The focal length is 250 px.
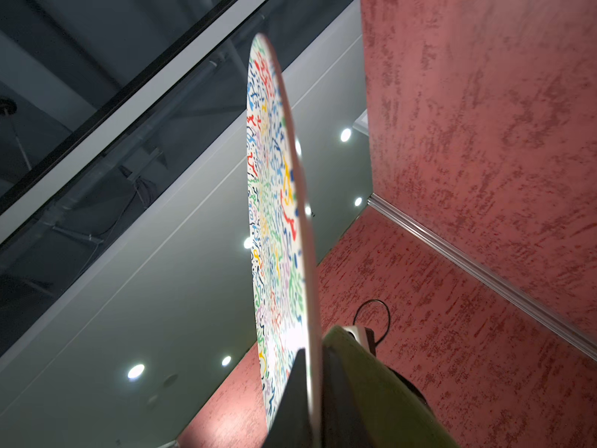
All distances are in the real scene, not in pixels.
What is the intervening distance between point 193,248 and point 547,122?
206.5 cm

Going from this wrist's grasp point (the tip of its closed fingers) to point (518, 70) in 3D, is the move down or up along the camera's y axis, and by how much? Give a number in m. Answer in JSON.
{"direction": "up", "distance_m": 0.239}

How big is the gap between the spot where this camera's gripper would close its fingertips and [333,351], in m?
0.082

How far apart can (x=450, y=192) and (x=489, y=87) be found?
11.14 inches

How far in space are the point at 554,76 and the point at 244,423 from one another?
1038mm

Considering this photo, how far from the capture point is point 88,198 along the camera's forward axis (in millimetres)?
1654

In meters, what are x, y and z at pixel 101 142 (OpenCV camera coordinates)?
(-0.907, -0.352, 1.214)

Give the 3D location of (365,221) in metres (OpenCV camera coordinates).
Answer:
(0.260, -0.008, 0.950)

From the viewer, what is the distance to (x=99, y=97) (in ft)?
5.029

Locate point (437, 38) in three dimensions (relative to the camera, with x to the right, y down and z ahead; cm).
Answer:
(20.9, -25.8, 35.8)

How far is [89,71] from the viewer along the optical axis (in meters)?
1.459

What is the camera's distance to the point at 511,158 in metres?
0.409

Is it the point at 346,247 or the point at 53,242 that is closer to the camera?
the point at 346,247

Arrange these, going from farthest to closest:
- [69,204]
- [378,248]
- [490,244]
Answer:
[69,204] → [378,248] → [490,244]

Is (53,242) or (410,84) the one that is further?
(53,242)

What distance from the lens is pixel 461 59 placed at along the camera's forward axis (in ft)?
1.159

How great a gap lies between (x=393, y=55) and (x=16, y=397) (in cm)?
263.3

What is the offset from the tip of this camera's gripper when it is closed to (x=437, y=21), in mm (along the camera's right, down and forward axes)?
(194, -320, 248)

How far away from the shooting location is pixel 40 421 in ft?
6.309

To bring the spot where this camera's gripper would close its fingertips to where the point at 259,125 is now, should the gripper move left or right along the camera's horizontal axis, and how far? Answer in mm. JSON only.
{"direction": "left", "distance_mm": 29}

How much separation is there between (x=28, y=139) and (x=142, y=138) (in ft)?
1.668

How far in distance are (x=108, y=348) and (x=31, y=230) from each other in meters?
0.991

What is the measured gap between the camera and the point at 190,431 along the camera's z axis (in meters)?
0.858

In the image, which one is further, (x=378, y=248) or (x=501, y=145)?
(x=378, y=248)

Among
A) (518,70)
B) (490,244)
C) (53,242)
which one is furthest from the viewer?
(53,242)

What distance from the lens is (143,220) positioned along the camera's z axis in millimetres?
1640

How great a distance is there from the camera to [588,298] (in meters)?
0.519
